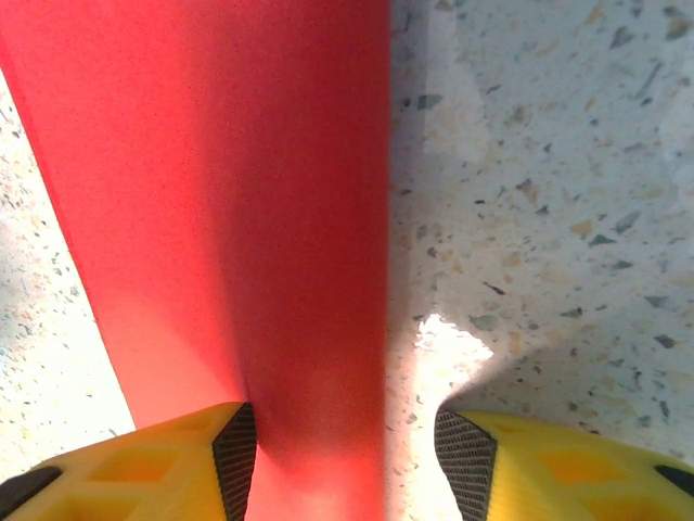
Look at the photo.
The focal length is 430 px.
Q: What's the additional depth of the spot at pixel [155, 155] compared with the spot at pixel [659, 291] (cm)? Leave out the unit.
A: 2.2
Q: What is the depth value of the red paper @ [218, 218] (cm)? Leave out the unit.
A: 8.5
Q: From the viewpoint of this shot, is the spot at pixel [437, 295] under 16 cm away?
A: Yes
